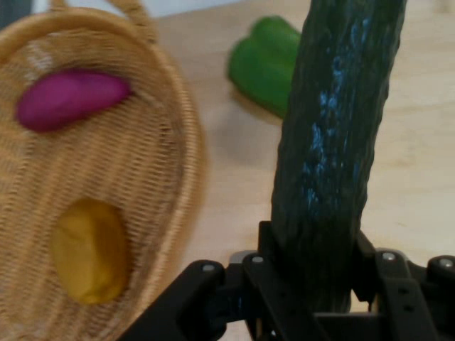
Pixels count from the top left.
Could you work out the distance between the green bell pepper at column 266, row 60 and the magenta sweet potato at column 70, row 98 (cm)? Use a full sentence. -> The green bell pepper at column 266, row 60 and the magenta sweet potato at column 70, row 98 are 18.2 cm apart.
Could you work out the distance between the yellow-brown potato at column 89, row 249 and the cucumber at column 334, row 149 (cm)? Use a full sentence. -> The yellow-brown potato at column 89, row 249 and the cucumber at column 334, row 149 are 28.5 cm apart.
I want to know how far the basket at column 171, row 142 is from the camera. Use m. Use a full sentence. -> Looking through the camera, the basket at column 171, row 142 is about 0.405 m away.
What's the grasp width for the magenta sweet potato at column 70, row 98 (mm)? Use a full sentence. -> The true width of the magenta sweet potato at column 70, row 98 is 46 mm.
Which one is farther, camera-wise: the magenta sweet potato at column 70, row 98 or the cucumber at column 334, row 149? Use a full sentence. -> In terms of distance to the camera, between the magenta sweet potato at column 70, row 98 and the cucumber at column 334, row 149 the larger belongs to the magenta sweet potato.
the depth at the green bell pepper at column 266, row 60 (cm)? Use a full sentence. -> The camera sees the green bell pepper at column 266, row 60 at a depth of 32.3 cm.
